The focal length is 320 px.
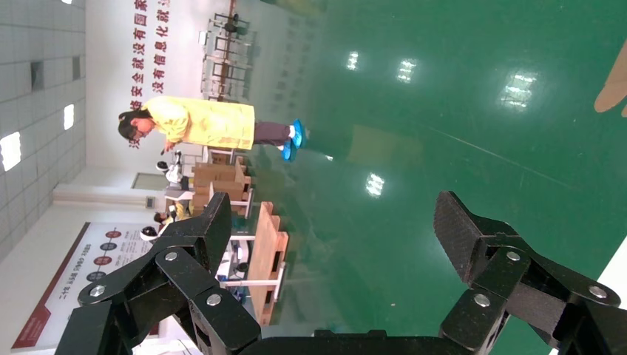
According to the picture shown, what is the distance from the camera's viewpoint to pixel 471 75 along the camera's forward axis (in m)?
0.478

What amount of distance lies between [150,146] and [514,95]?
548.8cm

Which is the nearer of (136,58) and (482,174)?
(482,174)

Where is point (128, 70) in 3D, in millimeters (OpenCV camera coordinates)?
(-2702, -1609, 4636)

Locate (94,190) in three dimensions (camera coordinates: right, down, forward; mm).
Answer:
(-3177, 132, 4608)

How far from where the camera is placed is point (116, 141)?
4.973 meters

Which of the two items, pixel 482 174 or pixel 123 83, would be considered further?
pixel 123 83

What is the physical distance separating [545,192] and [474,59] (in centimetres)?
22.1

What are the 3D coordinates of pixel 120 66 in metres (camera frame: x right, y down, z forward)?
(-2.799, -1.661, 4.598)

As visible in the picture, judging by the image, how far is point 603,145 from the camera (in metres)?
0.322

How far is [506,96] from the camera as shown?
423mm

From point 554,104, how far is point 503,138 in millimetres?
71

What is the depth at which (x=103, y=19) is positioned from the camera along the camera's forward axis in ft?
14.349

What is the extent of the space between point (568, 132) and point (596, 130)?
2.6 centimetres

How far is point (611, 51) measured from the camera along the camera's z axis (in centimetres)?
32.1

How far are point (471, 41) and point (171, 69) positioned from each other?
5093mm

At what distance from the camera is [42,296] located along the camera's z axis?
3238 mm

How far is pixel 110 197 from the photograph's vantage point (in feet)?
15.403

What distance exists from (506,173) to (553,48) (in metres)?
0.155

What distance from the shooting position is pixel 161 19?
14.680ft
